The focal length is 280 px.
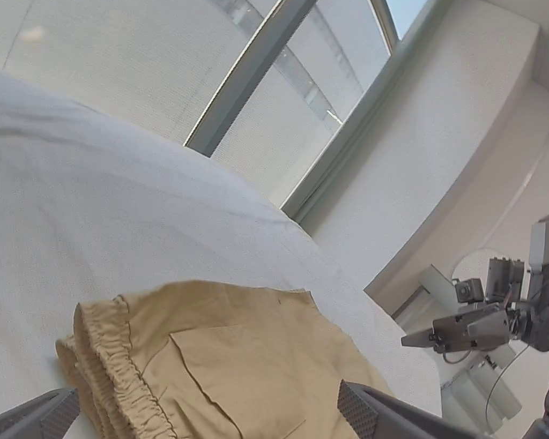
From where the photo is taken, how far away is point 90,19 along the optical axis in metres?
0.81

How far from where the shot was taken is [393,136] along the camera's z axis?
211.2 centimetres

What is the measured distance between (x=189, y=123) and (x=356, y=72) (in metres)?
1.34

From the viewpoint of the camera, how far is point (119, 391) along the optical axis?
117 millimetres

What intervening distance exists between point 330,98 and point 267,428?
2099 mm

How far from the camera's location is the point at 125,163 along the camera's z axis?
55.2 centimetres

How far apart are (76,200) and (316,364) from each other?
397 mm

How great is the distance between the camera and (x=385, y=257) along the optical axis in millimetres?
2048

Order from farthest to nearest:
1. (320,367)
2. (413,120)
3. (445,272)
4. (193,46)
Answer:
(445,272), (413,120), (193,46), (320,367)

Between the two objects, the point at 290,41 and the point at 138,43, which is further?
the point at 290,41

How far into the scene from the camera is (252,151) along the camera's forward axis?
1.79m

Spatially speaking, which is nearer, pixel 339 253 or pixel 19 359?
pixel 19 359

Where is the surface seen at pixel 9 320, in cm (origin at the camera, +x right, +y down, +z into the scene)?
(-18.4, 7.0, 13.0)

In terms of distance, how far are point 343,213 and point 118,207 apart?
1997 mm

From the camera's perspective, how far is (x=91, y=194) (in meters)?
0.34

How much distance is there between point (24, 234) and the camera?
0.20 m

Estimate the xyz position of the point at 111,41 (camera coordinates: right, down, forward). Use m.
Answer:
(-0.626, -0.773, 0.925)

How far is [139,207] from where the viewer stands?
1.372 feet

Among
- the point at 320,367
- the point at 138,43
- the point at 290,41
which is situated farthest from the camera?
the point at 290,41

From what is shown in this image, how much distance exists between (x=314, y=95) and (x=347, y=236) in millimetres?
1047

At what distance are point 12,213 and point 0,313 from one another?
130mm

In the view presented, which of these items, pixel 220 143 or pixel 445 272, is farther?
pixel 445 272

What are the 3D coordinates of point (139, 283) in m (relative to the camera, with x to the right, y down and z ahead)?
(-0.143, 0.068, 0.269)
